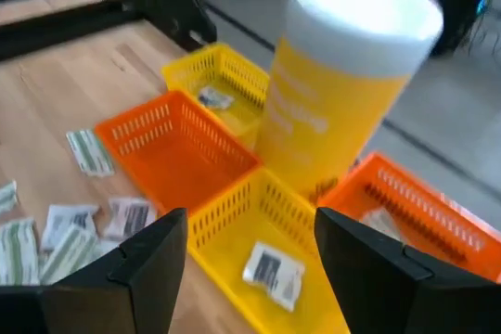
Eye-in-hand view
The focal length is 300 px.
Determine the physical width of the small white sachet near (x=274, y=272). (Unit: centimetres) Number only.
5.4
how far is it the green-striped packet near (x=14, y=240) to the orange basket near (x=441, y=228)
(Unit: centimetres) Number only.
43.1
